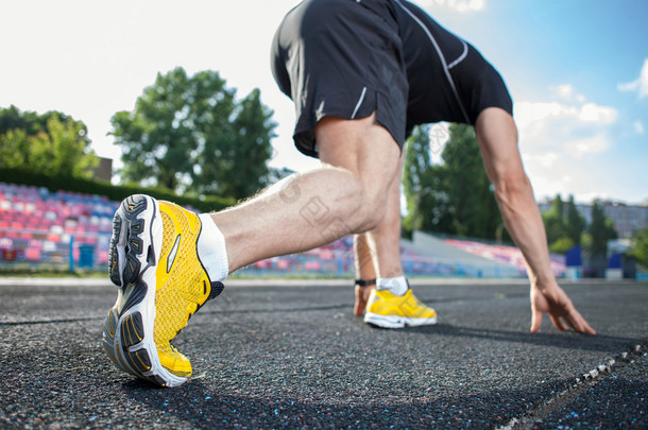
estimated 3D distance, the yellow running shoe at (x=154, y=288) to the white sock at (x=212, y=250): 10.0 centimeters
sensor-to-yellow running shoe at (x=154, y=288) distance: 71.3 centimeters
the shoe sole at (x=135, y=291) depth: 70.9 centimeters
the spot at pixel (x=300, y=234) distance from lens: 83.4 centimeters
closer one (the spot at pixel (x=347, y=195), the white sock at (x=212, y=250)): The white sock at (x=212, y=250)
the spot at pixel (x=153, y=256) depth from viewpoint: 71.4 centimeters
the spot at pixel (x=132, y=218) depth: 71.6 centimeters
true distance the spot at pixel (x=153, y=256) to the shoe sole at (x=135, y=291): 5.4 centimeters
